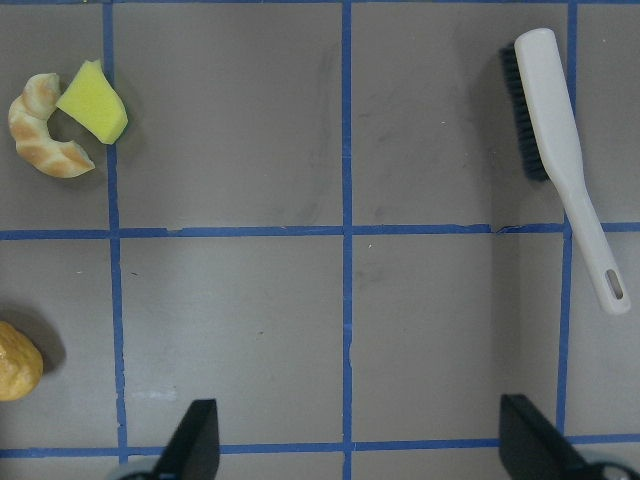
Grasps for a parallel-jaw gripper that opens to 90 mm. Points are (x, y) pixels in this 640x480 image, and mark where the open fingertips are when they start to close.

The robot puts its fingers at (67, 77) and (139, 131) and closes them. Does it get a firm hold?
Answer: Yes

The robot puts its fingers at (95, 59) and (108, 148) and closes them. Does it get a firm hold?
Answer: Yes

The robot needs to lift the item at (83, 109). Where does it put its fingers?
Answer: [[74, 128], [119, 72]]

